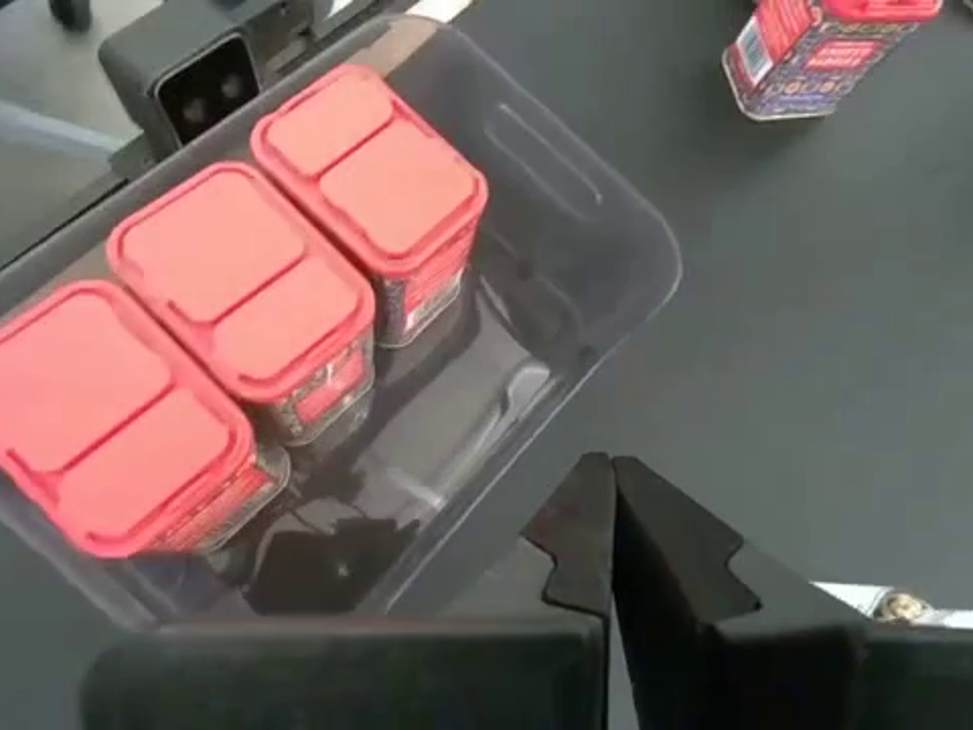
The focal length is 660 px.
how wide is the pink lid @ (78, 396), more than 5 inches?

No.

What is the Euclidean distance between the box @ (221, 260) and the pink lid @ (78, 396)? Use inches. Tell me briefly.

Around 2 inches, point to point.

